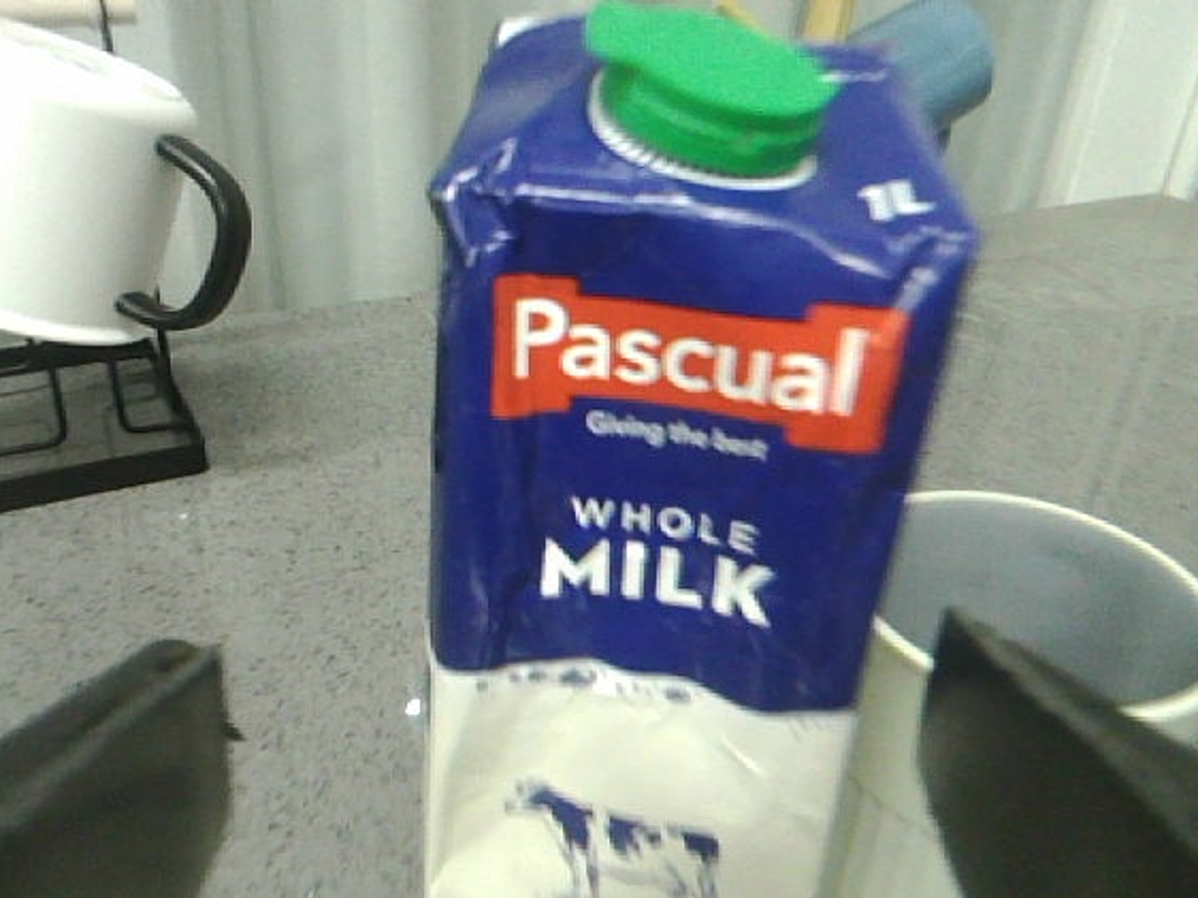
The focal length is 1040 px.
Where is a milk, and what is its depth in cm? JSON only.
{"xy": [693, 491], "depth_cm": 14.7}
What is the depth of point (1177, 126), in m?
0.869
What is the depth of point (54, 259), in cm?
34.6
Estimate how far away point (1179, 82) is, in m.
0.844
